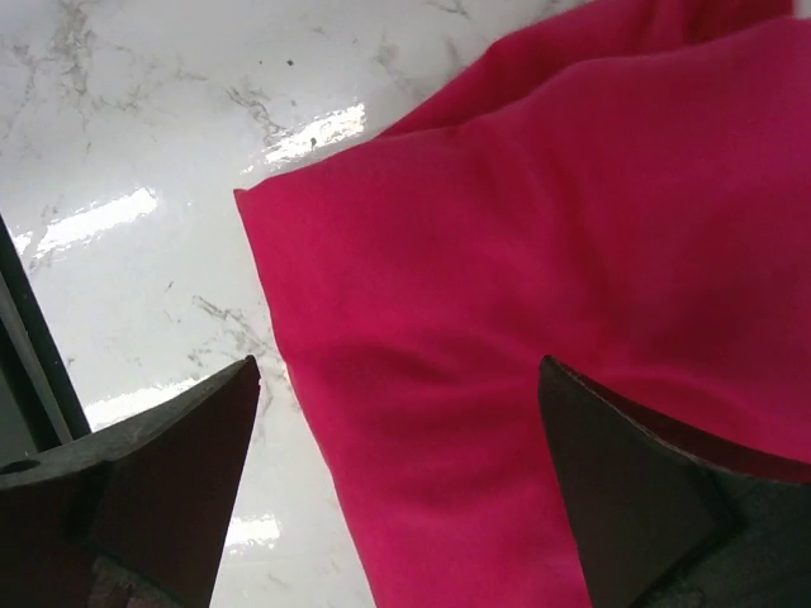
Q: The cloth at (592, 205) closer than 3.2 centimetres to the fingertips?
A: No.
